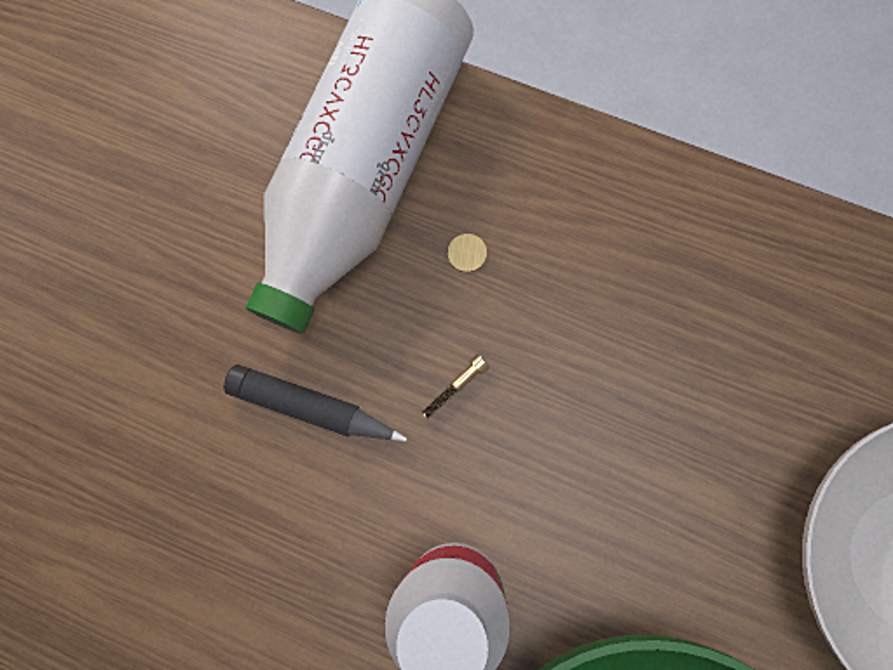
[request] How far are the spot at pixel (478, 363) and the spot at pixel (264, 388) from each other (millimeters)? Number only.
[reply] 105
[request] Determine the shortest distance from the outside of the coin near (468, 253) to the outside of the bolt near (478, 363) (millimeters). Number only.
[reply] 44
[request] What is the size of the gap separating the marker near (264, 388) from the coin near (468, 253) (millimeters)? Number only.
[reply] 86
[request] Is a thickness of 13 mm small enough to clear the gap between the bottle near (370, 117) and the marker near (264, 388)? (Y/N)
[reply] Y
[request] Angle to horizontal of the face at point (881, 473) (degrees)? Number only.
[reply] 30
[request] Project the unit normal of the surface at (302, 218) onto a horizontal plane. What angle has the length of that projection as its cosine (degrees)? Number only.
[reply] 64
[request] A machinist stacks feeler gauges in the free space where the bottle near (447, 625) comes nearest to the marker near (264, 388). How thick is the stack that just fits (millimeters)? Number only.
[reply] 52
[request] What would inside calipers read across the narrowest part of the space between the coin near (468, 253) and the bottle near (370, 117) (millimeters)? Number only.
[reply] 34
